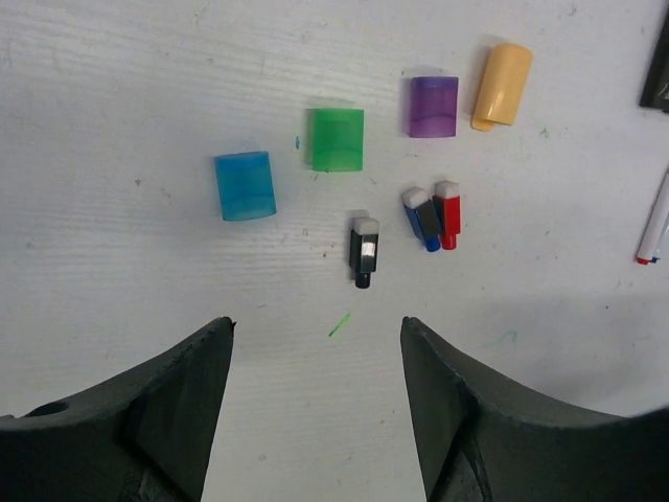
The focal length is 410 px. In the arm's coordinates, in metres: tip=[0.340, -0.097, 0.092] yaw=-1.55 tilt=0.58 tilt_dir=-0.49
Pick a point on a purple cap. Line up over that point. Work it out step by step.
Purple cap: pixel (433, 117)
Spot straight below the gripper: (277, 250)
Offset right in the picture: about 0.082 m
Offset up in the picture: about 0.069 m
Picture right, in the arm's axes = (cos(yaw), sin(yaw)) = (cos(-1.55), sin(-1.55)) = (0.021, -1.000)
Picture up, in the arm's axes = (-sin(yaw), cos(yaw)) = (1.000, 0.021)
Move = offset right * picture right + offset up * picture up = 0.082 * (0.021, -1.000) + 0.069 * (1.000, 0.021) = (0.071, -0.081) m
Target = tip + move = (0.340, -0.097) + (0.071, -0.081) = (0.411, -0.178) m
Length of the move = sqrt(0.071^2 + (-0.081)^2) = 0.108 m
Lined up before the move (within 0.02 m)? 0.108 >= 0.02, so no
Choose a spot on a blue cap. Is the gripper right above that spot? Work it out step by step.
Blue cap: pixel (243, 173)
Spot straight below the gripper: (277, 250)
Offset right in the picture: about -0.016 m
Offset up in the picture: about 0.044 m
Picture right, in the arm's axes = (cos(yaw), sin(yaw)) = (cos(-1.55), sin(-1.55)) = (0.021, -1.000)
Picture up, in the arm's axes = (-sin(yaw), cos(yaw)) = (1.000, 0.021)
Move = offset right * picture right + offset up * picture up = -0.016 * (0.021, -1.000) + 0.044 * (1.000, 0.021) = (0.044, 0.017) m
Target = tip + move = (0.340, -0.097) + (0.044, 0.017) = (0.384, -0.080) m
Length of the move = sqrt(0.044^2 + 0.017^2) = 0.047 m
Lined up (within 0.02 m)? 0.047 >= 0.02, so no
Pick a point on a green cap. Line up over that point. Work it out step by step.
Green cap: pixel (338, 128)
Spot straight below the gripper: (277, 250)
Offset right in the picture: about 0.030 m
Offset up in the picture: about 0.064 m
Picture right, in the arm's axes = (cos(yaw), sin(yaw)) = (cos(-1.55), sin(-1.55)) = (0.021, -1.000)
Picture up, in the arm's axes = (-sin(yaw), cos(yaw)) = (1.000, 0.021)
Move = offset right * picture right + offset up * picture up = 0.030 * (0.021, -1.000) + 0.064 * (1.000, 0.021) = (0.065, -0.029) m
Target = tip + move = (0.340, -0.097) + (0.065, -0.029) = (0.405, -0.126) m
Length of the move = sqrt(0.065^2 + (-0.029)^2) = 0.071 m
Lined up before the move (within 0.02 m)? 0.071 >= 0.02, so no
